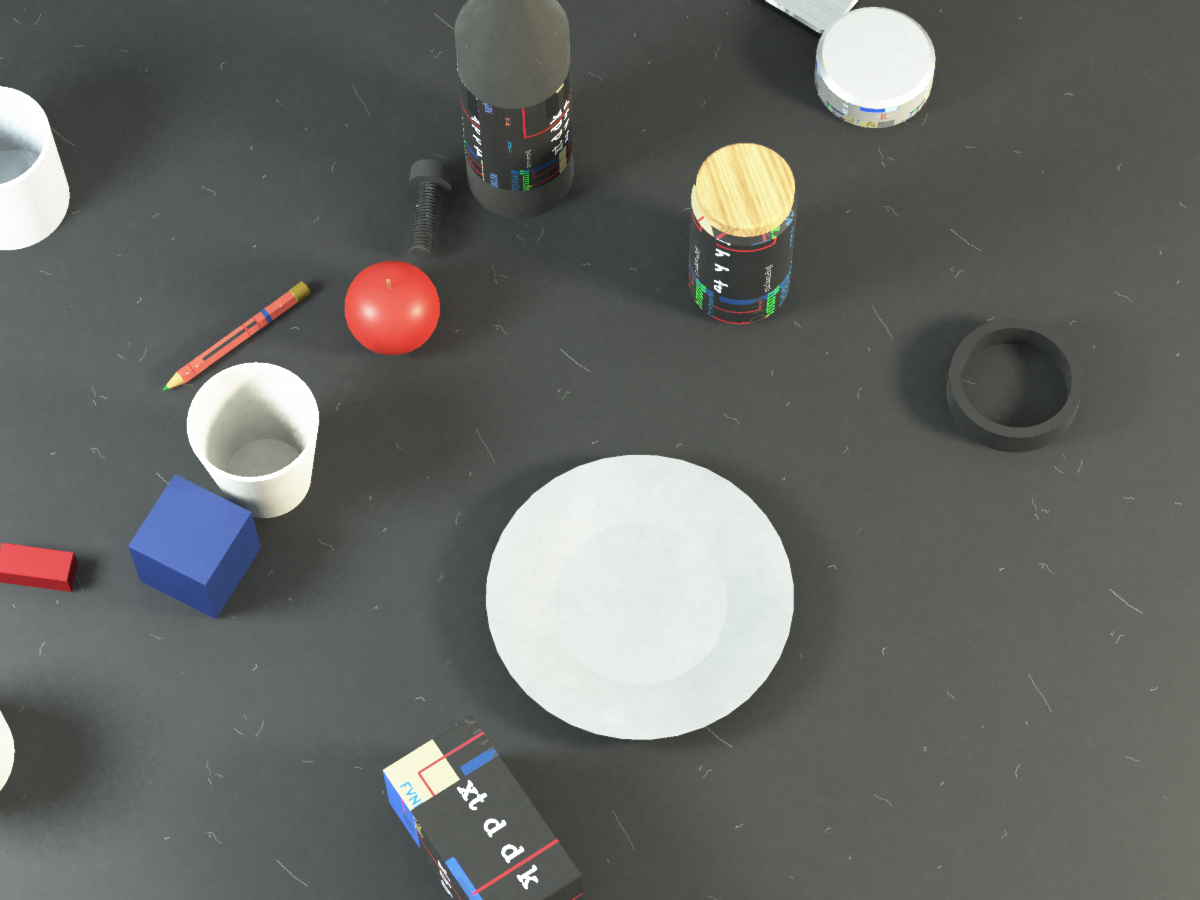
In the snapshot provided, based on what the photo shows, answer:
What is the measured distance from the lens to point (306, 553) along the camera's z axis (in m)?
2.160

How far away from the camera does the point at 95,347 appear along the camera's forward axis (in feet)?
7.307

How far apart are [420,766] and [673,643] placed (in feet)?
0.682

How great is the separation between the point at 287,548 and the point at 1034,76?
2.107 feet

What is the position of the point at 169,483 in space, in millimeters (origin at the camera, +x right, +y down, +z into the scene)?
(-285, 22, 2118)

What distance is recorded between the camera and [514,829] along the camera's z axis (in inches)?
78.70

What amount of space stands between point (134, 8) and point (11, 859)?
650mm

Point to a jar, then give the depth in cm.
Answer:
(742, 233), 211.3 cm

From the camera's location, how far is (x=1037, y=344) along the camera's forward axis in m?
2.214

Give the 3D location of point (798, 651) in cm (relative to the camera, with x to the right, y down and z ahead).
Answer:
(13.2, 13.4, 212.7)

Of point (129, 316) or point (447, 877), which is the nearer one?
point (447, 877)

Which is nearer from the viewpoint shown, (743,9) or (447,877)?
(447,877)

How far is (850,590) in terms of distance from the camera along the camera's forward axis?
2146mm

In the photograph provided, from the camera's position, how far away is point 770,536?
2143 mm

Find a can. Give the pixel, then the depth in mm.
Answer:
[874,67], 2278 mm

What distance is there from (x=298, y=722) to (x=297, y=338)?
0.284 metres

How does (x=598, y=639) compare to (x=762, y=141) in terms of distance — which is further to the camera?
(x=762, y=141)

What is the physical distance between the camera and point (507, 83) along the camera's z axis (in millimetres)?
2103

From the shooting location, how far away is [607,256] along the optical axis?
88.77 inches
